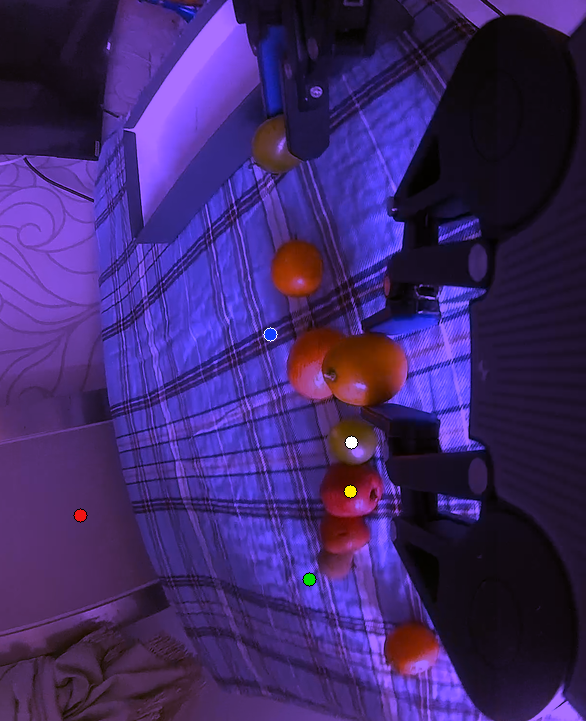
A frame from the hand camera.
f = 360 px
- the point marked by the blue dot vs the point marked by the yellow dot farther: point marked by the blue dot
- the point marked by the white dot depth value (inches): 7
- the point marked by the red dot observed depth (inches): 17
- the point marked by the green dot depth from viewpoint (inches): 10
